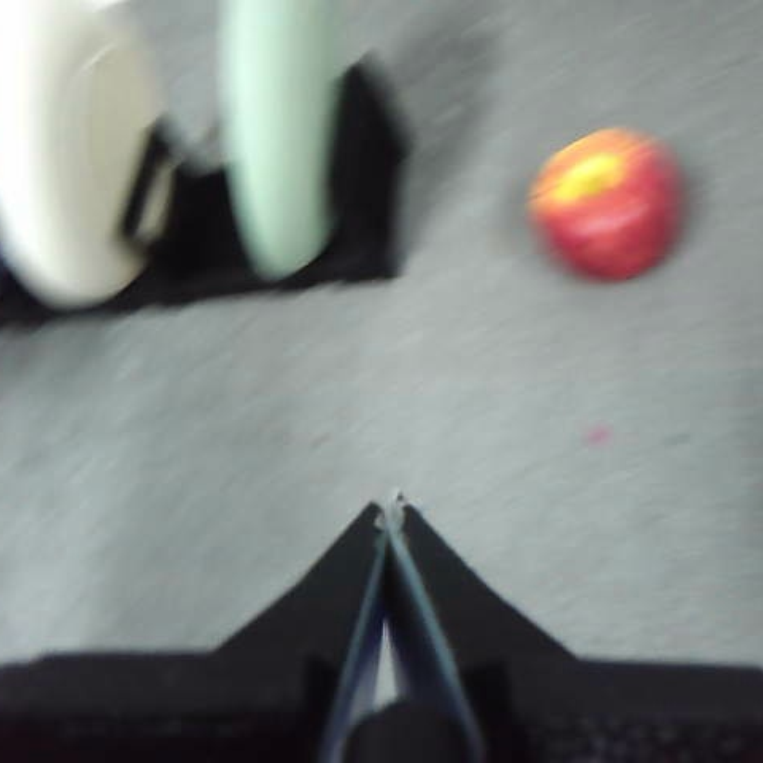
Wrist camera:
If a pan meant to centre the yellow plate @ 58,158 went the wrong way, which edge of the view would the yellow plate @ 58,158 drift toward, left or right?
[1] right
[2] left
2
If you stood in front of the camera, facing it, which way, left or right, would you turn your head to look straight at the apple?
[1] right
[2] left
2
